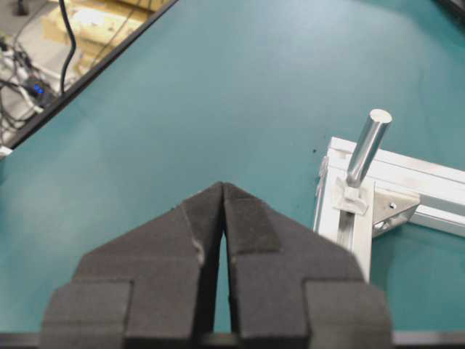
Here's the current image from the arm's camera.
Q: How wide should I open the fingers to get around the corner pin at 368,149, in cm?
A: Probably around 1.1 cm.
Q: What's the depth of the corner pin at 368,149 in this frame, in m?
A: Approximately 0.256 m.
